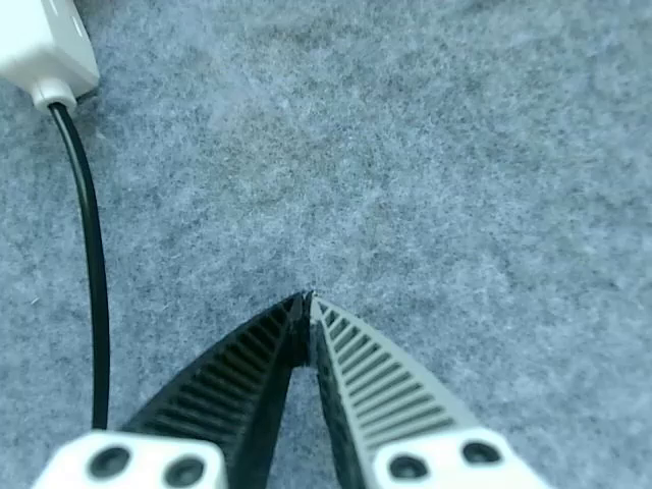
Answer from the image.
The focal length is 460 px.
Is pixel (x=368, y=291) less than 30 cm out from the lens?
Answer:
Yes.
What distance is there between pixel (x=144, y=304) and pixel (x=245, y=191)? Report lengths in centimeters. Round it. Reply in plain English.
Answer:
My estimate is 5 cm.
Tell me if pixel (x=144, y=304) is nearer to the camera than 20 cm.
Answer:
Yes.
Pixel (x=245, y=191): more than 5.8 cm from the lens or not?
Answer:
Yes.
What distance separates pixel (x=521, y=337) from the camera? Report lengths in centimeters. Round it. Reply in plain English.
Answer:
Pixel (x=521, y=337) sits about 12 cm away.
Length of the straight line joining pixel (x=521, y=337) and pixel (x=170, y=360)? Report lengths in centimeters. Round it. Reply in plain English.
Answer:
About 10 cm apart.
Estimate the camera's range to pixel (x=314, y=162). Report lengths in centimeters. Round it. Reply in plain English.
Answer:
13 cm, roughly.
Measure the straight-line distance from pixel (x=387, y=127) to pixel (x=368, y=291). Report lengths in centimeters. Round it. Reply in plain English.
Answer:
That's roughly 5 cm.
